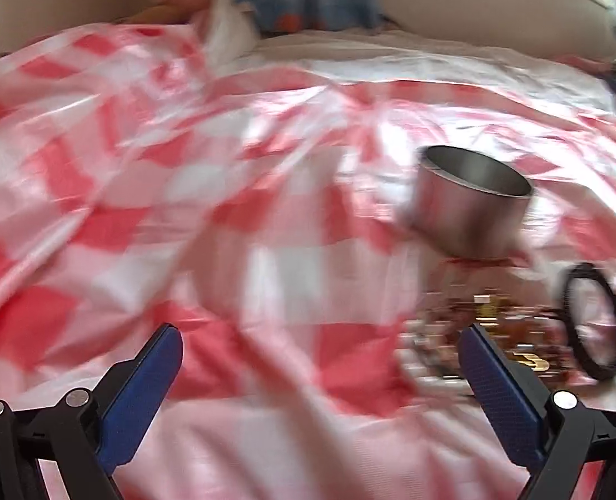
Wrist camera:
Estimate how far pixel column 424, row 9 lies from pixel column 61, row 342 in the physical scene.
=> approximately 124 centimeters
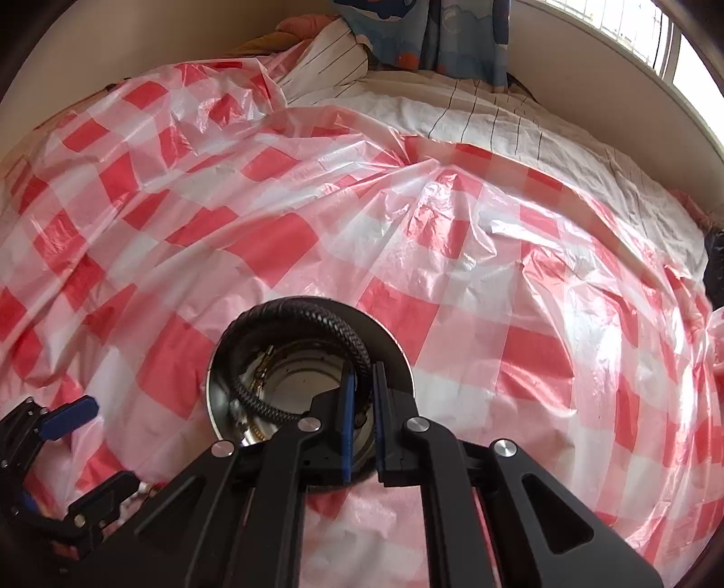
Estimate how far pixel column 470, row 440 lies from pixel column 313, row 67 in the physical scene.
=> approximately 68 centimeters
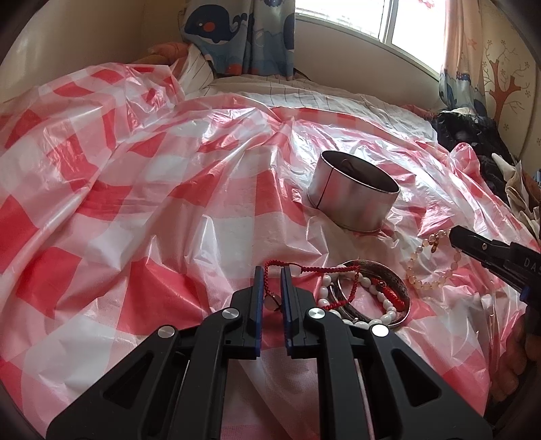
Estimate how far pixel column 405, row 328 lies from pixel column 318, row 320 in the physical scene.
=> approximately 10 centimeters
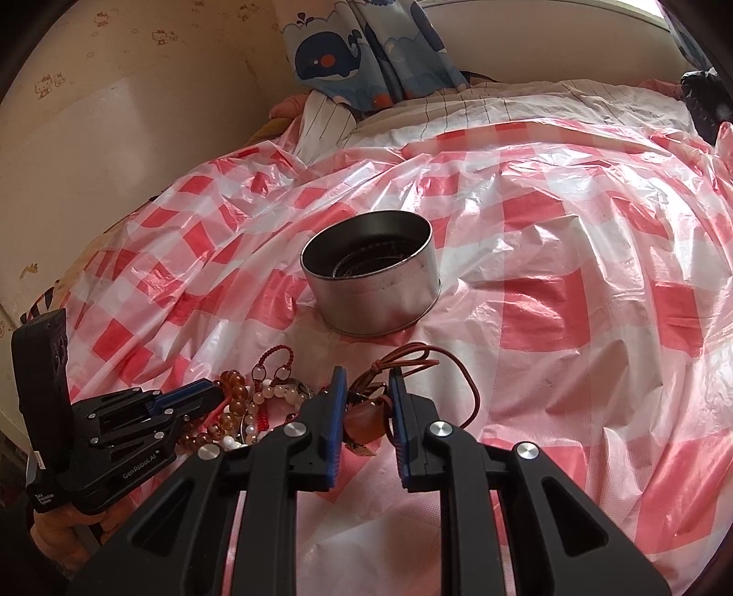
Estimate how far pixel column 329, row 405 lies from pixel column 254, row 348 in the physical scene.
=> approximately 14 centimeters
